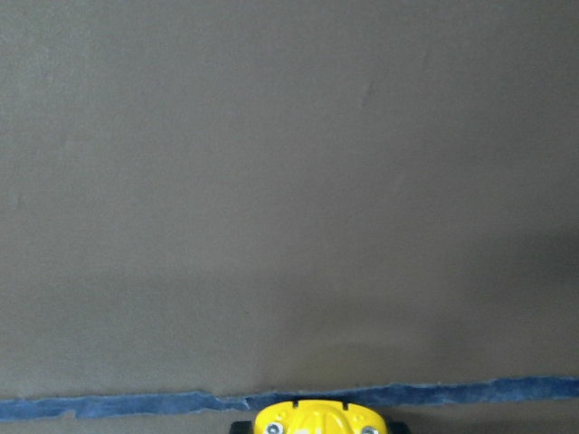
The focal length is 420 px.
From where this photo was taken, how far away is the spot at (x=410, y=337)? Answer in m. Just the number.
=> 0.149
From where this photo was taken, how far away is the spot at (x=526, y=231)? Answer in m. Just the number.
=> 0.140
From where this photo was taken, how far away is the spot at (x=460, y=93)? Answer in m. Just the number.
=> 0.134
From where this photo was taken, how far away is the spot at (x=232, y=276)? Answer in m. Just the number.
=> 0.148
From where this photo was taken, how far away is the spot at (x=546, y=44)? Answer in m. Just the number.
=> 0.130
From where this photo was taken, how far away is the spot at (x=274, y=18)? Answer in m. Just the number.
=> 0.133
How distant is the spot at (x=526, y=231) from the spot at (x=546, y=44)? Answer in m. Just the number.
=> 0.059
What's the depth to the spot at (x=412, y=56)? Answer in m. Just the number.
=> 0.132
